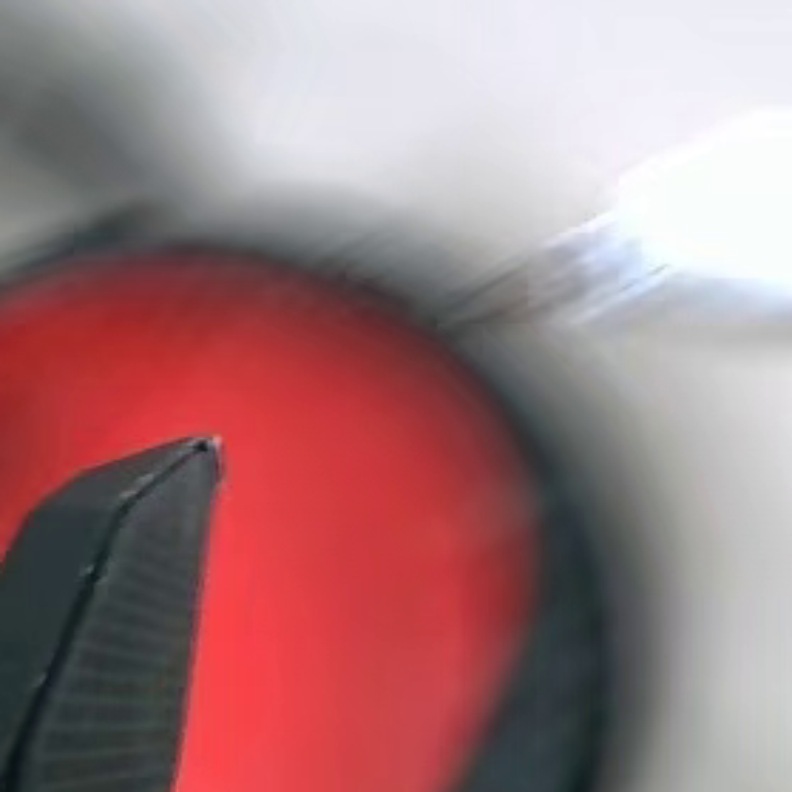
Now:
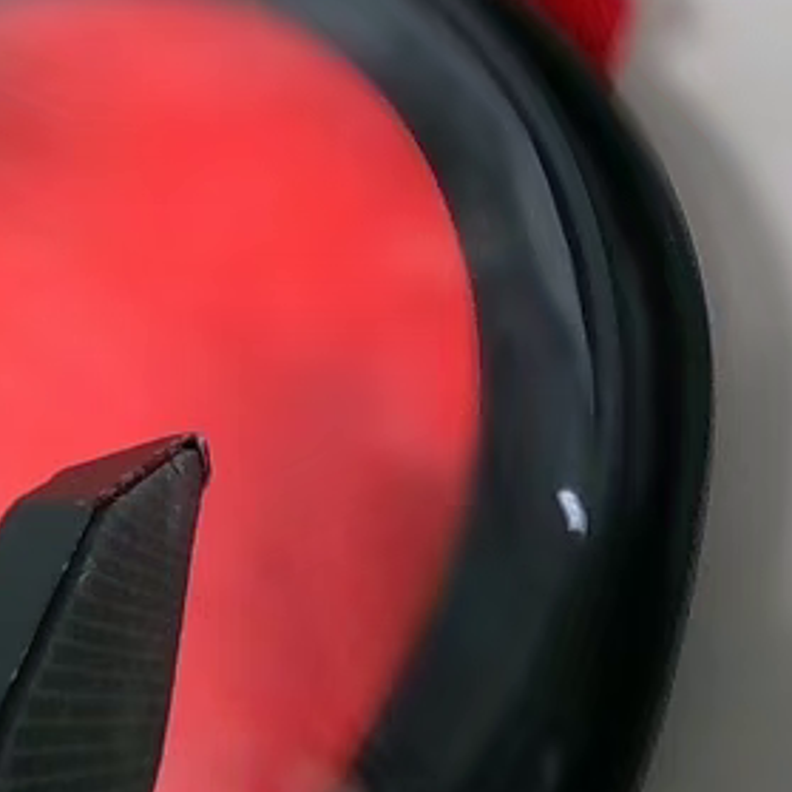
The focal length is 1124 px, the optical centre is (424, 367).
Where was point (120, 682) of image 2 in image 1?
on the gripper
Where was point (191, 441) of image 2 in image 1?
on the gripper
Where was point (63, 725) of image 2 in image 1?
on the gripper
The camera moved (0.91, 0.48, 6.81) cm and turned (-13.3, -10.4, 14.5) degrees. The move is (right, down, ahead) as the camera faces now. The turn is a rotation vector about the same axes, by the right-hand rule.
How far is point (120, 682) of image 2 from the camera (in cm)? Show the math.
Same point in image 1: it moves with the camera, so can't triangulate
Depth by eye ≈ 7.8 cm
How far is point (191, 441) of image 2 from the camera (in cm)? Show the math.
Same point in image 1: it moves with the camera, so can't triangulate
Depth by eye ≈ 10.2 cm
